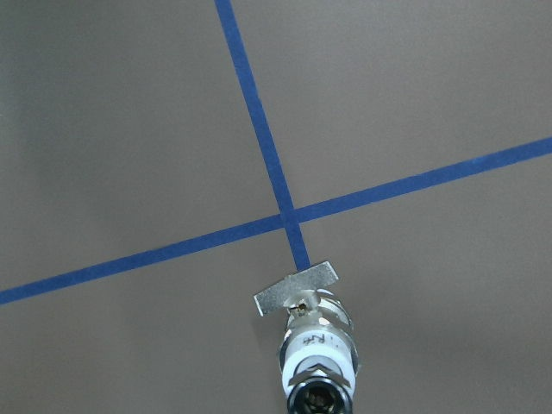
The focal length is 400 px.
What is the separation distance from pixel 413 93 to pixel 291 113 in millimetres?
79

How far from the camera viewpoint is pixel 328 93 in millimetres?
262

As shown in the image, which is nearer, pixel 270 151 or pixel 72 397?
pixel 270 151

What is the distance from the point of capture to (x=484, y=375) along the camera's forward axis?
266mm

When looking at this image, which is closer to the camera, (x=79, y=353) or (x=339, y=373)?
(x=339, y=373)

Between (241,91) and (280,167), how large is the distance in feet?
0.188

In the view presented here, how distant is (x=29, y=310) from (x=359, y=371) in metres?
0.248

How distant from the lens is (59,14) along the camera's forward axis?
0.277 m

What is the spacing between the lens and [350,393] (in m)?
0.171

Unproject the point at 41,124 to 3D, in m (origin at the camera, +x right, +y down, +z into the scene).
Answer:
(-0.169, -0.058, 0.286)

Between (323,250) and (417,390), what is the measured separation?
115 mm

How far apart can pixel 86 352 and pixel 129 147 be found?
0.514 ft

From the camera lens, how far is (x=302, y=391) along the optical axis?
6.60 inches

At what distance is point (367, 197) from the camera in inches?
10.41

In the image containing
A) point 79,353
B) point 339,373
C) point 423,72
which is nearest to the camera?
point 339,373

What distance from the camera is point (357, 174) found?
264 mm

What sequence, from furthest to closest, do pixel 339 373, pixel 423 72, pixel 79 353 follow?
pixel 79 353 → pixel 423 72 → pixel 339 373

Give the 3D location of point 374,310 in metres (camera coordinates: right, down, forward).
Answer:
(0.067, 0.071, 0.270)

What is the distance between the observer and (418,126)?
0.844ft

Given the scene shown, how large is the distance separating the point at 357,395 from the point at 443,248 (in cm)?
11.8

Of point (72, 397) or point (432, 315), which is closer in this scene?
point (432, 315)

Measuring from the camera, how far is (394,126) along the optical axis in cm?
25.9

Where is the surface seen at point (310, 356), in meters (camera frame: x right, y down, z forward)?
(0.016, 0.070, 0.184)
